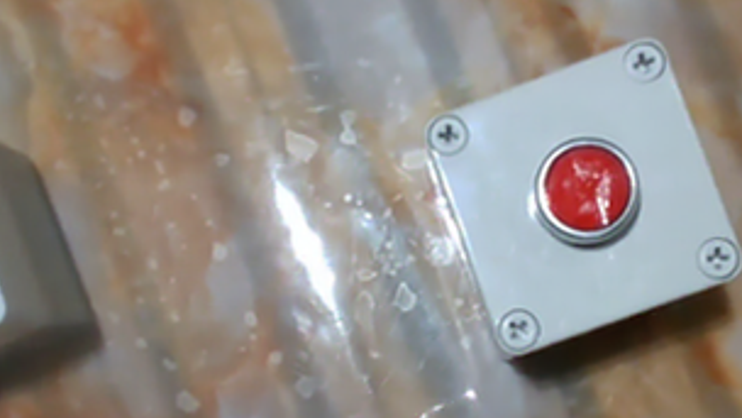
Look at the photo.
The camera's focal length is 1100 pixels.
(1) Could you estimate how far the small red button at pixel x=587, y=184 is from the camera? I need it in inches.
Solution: 12 in.
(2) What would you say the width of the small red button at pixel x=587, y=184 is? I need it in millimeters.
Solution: 25 mm.
